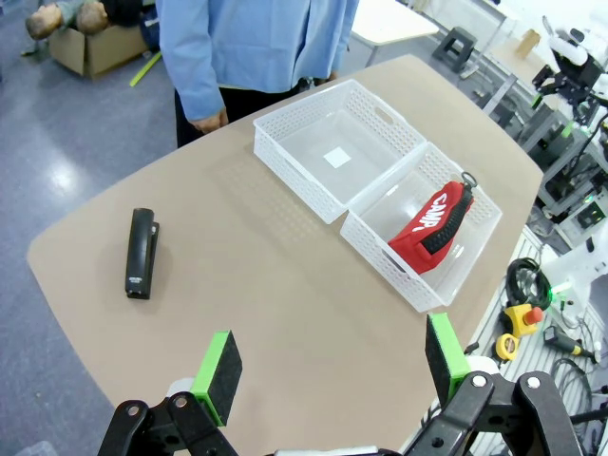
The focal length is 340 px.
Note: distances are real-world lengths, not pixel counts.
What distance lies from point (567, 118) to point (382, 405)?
212.8 cm

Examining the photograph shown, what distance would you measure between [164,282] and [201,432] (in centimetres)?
41.0

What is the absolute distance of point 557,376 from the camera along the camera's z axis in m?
0.71

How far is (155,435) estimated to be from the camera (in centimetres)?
8.6

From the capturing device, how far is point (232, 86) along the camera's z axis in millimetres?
686

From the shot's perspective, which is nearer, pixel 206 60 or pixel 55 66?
pixel 206 60

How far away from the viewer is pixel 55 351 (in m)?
1.03

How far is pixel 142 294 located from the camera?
419 mm

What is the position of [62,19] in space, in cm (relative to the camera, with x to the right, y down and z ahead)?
(-139.3, -122.6, 133.5)

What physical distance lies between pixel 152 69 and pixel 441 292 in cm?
219.1

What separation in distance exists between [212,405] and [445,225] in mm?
488

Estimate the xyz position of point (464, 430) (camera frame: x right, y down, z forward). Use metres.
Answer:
(0.040, 0.050, 0.071)

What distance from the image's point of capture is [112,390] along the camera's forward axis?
1.184ft

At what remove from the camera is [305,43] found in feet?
2.13

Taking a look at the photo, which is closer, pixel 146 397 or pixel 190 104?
pixel 146 397

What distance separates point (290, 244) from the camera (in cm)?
54.0

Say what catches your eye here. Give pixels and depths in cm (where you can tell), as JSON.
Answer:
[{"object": "stapler", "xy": [141, 253], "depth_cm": 41.3}, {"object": "pouch", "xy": [432, 221]}]

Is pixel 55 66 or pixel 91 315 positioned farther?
pixel 55 66
